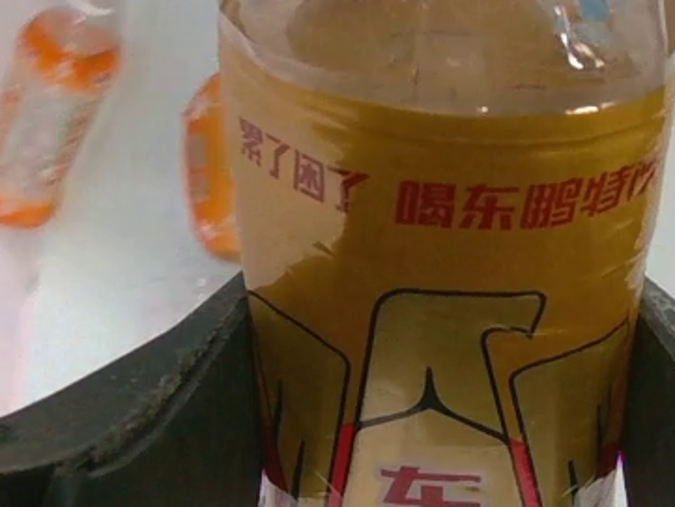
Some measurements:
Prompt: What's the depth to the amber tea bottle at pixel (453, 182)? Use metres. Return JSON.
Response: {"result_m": 0.08}

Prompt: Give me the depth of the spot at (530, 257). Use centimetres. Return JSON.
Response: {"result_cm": 9}

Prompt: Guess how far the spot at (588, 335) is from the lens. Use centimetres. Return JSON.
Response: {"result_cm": 10}

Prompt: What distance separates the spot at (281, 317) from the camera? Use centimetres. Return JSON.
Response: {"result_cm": 11}

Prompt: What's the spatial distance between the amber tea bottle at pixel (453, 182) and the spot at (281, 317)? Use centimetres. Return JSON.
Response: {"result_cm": 3}

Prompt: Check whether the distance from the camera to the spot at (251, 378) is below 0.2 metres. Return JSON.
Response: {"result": true}

